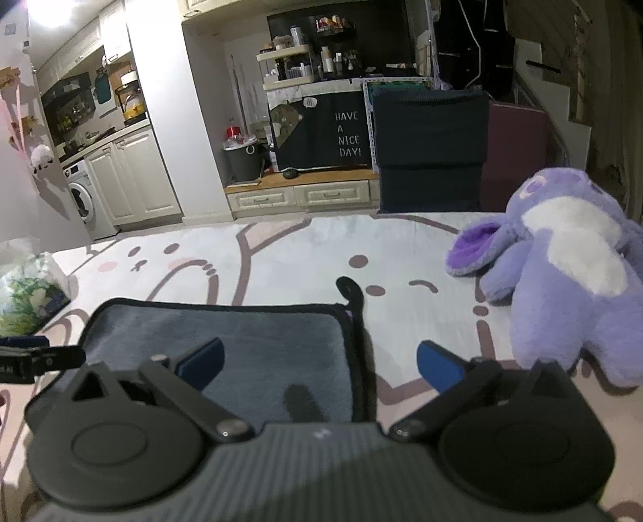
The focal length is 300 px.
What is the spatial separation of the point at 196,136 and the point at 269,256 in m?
1.836

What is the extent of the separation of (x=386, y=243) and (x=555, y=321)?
0.200 m

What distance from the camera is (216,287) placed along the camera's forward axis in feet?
0.991

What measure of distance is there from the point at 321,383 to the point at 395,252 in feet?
0.549

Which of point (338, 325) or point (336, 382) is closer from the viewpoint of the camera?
point (336, 382)

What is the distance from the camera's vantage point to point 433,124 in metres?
0.791

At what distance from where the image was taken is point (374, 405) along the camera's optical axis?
18.0cm

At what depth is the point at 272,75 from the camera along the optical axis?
5.088 feet

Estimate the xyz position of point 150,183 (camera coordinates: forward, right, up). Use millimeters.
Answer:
(2024, -1367, 716)

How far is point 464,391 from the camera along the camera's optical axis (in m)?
0.069

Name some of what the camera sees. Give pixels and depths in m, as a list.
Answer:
- purple plush rabbit (562, 274): 0.156 m
- towel (249, 341): 0.228 m

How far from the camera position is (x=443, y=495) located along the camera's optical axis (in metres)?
0.037

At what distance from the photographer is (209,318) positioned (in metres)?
0.257

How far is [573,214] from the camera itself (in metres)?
0.180

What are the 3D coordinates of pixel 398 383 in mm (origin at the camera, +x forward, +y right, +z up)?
(191, 52, -76)

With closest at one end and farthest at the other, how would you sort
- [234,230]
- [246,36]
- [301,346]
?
[301,346] < [234,230] < [246,36]

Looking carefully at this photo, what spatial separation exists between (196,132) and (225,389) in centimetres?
198.1

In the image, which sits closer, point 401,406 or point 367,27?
point 401,406
